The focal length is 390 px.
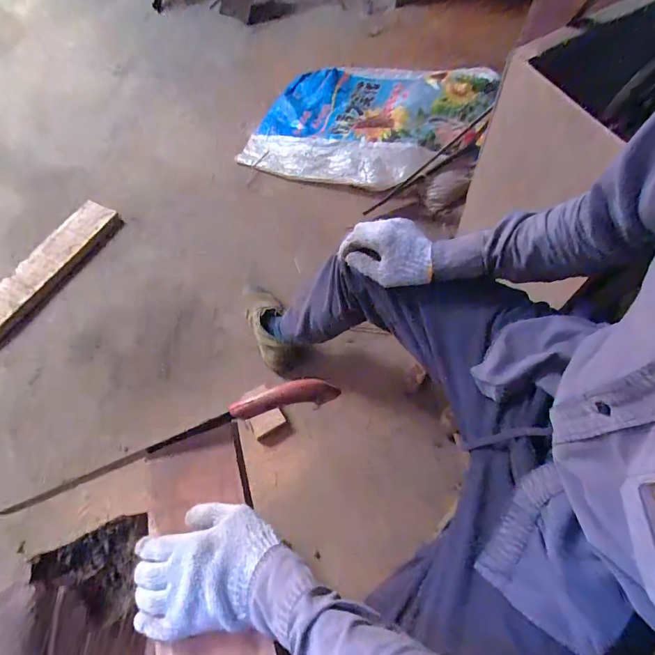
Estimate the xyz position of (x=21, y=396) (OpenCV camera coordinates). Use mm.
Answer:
(-934, 212, 1205)

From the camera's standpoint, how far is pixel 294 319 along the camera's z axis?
91.5 centimetres

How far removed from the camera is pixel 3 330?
3.697 feet

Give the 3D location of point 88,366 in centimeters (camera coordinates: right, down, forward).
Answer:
(-80.1, 13.2, 132.3)

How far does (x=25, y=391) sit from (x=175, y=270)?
2.000 feet

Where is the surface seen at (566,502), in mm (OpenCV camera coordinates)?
(230, 168, 379)

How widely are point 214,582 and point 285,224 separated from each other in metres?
1.183

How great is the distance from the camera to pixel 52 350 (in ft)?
4.068

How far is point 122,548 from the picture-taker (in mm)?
544

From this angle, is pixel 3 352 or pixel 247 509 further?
pixel 3 352

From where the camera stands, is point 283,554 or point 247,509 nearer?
point 283,554

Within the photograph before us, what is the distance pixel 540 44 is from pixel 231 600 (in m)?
0.940

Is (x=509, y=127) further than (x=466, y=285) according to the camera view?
Yes

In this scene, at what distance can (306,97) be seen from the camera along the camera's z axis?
4.585ft

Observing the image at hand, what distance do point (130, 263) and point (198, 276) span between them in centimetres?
23.5

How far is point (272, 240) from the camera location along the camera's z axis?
1.457 meters

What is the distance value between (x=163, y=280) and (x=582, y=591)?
4.756ft

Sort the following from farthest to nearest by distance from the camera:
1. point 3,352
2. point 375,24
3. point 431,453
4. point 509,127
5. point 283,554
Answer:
point 375,24
point 3,352
point 431,453
point 509,127
point 283,554

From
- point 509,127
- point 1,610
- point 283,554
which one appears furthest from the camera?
point 509,127

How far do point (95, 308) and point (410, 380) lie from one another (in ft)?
3.438

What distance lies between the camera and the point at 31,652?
450 mm

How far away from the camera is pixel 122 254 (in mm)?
1357

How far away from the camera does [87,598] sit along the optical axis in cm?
50.0
